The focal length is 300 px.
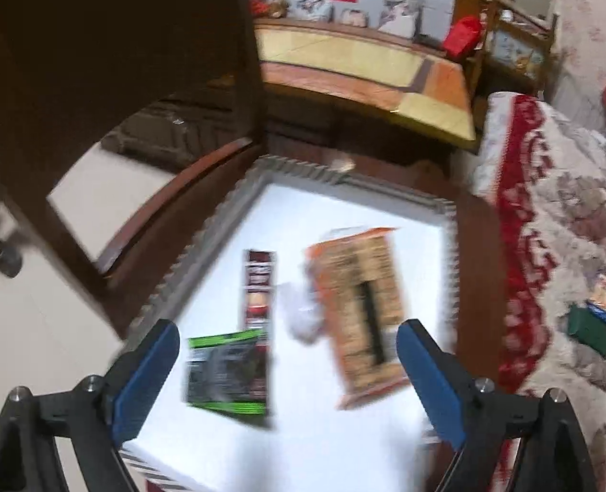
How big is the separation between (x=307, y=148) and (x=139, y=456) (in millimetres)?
410

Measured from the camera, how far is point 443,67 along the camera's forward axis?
0.86 m

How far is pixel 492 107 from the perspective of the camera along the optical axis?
2.049ft

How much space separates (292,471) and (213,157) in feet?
1.26

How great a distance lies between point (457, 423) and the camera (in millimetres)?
63

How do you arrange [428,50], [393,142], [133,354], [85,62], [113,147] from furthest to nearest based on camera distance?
[428,50] → [113,147] → [393,142] → [85,62] → [133,354]

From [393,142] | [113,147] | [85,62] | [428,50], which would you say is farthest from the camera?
[428,50]

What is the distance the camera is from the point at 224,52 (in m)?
0.29

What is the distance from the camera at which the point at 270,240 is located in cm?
29.2

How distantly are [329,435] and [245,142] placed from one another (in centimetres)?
39.2

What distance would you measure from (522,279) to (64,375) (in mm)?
961

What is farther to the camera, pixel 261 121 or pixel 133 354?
pixel 261 121

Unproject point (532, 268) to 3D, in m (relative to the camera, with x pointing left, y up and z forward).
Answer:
(-0.302, -0.030, 0.299)

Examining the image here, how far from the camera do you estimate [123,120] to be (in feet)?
0.73

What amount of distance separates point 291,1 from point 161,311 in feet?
7.36

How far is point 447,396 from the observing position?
71 mm

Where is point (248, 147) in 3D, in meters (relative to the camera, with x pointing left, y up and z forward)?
(0.080, 0.146, 0.413)

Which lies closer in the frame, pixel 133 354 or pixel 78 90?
pixel 133 354

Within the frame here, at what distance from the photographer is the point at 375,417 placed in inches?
7.33

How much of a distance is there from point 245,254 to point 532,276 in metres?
0.35

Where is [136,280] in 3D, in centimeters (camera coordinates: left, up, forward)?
(16.5, -3.5, 25.8)

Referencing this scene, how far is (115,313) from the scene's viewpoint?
23.3 cm

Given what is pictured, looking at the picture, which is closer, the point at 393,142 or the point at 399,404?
the point at 399,404
